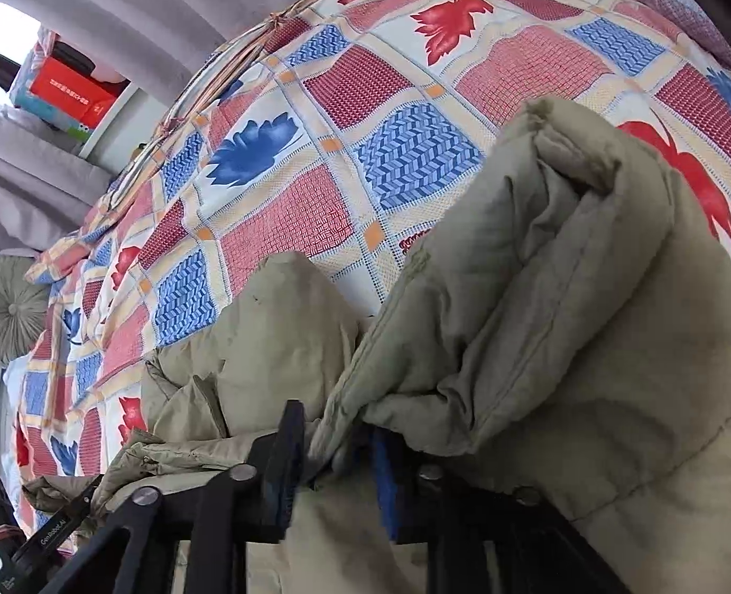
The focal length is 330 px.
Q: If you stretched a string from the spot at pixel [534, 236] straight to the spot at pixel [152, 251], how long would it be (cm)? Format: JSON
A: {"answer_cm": 41.7}
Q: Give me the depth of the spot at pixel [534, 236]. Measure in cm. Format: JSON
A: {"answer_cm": 7.0}
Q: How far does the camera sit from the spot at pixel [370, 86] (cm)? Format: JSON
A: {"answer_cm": 29.9}
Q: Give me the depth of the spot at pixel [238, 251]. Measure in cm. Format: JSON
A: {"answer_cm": 31.5}
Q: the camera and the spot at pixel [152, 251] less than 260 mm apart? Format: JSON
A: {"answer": false}
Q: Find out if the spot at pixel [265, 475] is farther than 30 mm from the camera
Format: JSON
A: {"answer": true}
